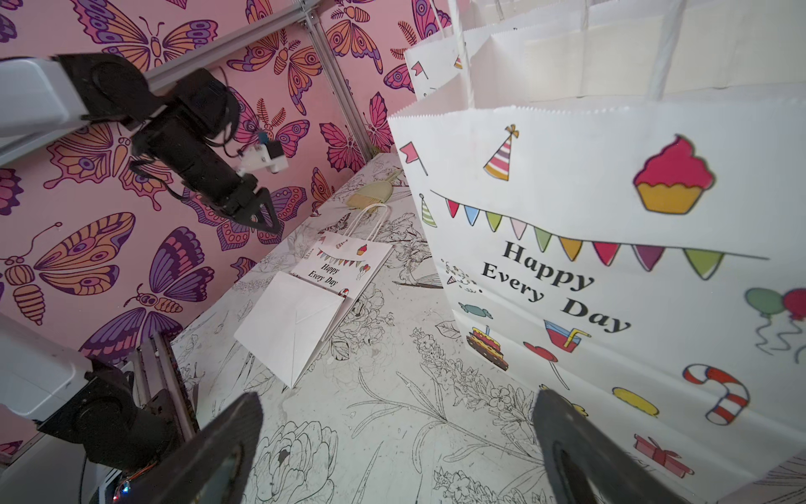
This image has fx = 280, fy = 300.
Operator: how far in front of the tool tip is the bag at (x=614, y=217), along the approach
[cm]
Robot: approximately 5.4 centimeters
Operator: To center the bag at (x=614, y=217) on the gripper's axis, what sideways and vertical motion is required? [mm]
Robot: right 94 millimeters and up 44 millimeters
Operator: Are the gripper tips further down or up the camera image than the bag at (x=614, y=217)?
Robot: down
